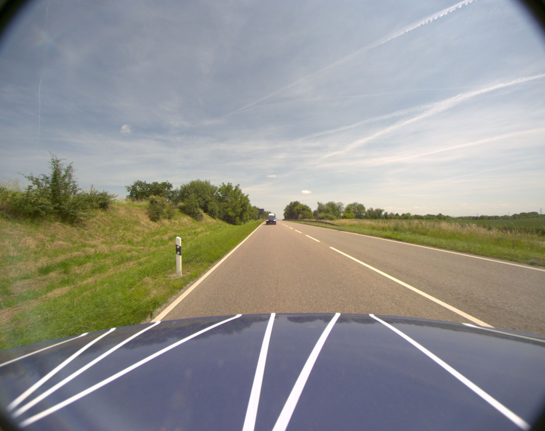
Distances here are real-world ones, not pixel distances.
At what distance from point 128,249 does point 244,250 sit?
5.43 m

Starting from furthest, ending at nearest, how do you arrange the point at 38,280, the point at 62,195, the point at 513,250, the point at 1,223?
the point at 62,195 → the point at 513,250 → the point at 1,223 → the point at 38,280

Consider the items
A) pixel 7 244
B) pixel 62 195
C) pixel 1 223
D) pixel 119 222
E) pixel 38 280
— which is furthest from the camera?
pixel 119 222

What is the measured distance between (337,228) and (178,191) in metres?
29.0

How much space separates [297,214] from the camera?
76.2 meters

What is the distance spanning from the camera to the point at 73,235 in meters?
7.76

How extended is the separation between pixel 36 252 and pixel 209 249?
5382 millimetres

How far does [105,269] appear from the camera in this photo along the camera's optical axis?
654 cm

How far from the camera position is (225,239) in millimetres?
12286

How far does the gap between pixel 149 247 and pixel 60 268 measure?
4228 mm

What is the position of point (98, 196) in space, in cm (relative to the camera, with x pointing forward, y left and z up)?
(1073, 979, 118)

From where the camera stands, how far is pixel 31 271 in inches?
207

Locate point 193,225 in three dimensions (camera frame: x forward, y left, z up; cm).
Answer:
(1877, 785, -77)

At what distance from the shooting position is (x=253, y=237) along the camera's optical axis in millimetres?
14825

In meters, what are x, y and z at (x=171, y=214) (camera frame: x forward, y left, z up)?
(15.79, 8.38, 0.23)

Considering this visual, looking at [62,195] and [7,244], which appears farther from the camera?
[62,195]

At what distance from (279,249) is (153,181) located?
1911 inches

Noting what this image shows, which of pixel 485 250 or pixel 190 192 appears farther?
pixel 190 192

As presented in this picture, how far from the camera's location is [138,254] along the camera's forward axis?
28.9 ft

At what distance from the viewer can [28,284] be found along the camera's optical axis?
489cm

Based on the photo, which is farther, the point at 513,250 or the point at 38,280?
the point at 513,250

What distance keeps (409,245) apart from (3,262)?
14374 millimetres

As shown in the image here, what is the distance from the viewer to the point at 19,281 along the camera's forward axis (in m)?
4.81
